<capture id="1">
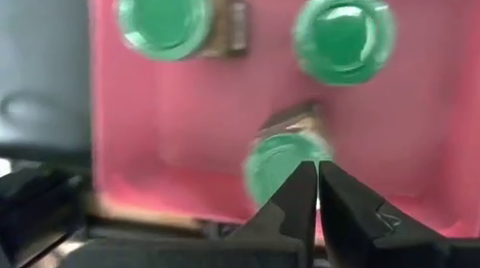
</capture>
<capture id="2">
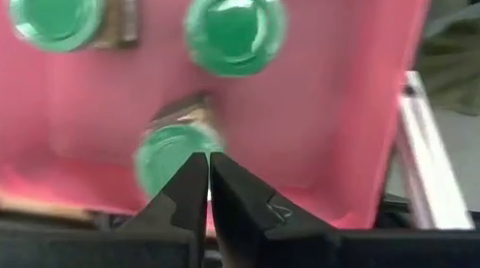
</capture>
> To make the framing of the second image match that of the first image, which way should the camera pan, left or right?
left
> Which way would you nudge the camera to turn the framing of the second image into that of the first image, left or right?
left
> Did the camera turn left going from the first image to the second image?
no
